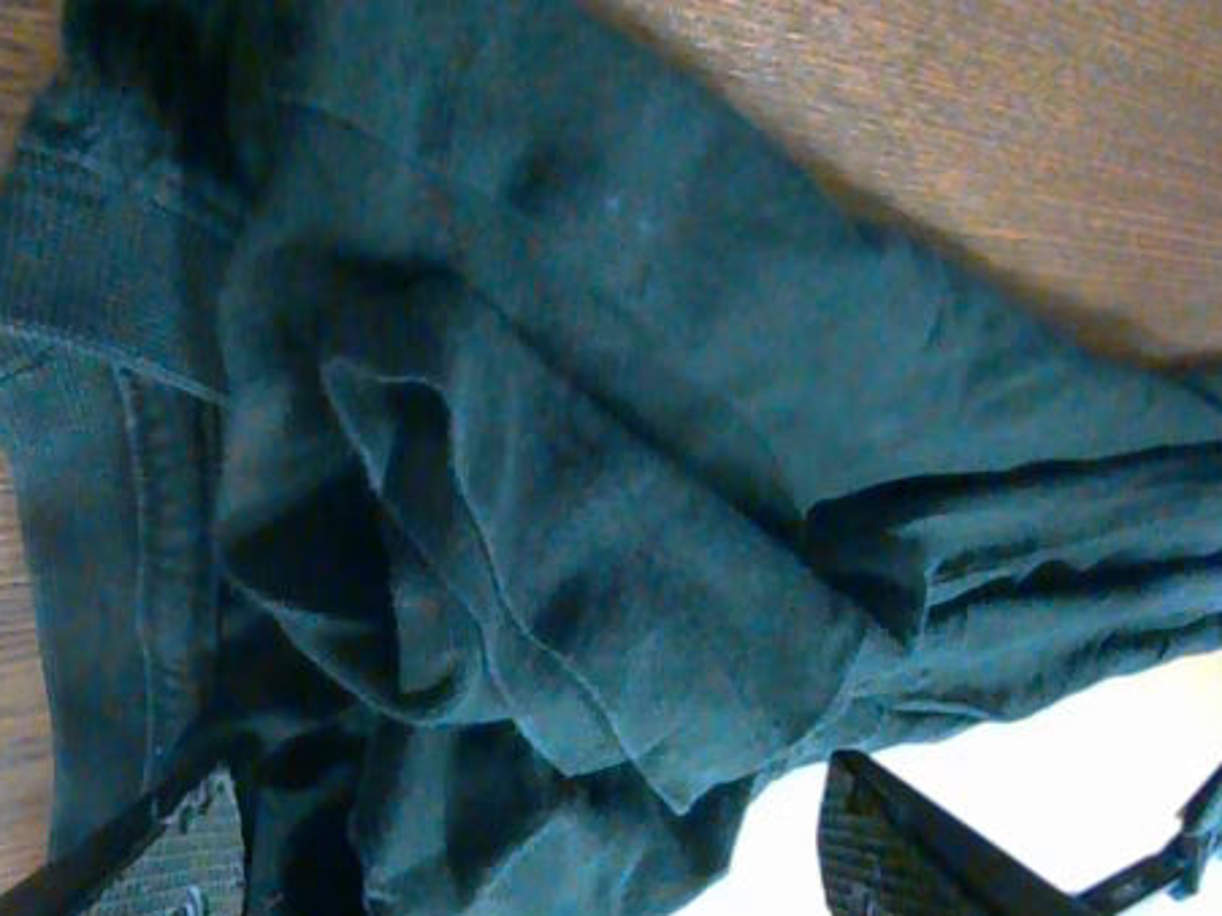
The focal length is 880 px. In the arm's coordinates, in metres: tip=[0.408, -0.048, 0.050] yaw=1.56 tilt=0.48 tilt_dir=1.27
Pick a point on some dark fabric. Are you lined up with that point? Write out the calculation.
Dark fabric: pixel (573, 486)
Going straight down, the gripper lands at: (447, 661)
Error right in the image ≈ 0.025 m
Error up in the image ≈ 0.011 m
Image right, in the arm's axes = (cos(yaw), sin(yaw)) = (cos(1.56), sin(1.56)) = (0.011, 1.000)
Image up, in the arm's axes = (-sin(yaw), cos(yaw)) = (-1.000, 0.011)
Move = error right · image right + error up · image up = 0.025 · (0.011, 1.000) + 0.011 · (-1.000, 0.011) = (-0.011, 0.025) m
New position = tip + move = (0.408, -0.048) + (-0.011, 0.025) = (0.397, -0.023) m
Length of the move = √((-0.011)² + 0.025²) = 0.027 m
Lined up (within 0.02 m)? 0.027 ≥ 0.02, so no
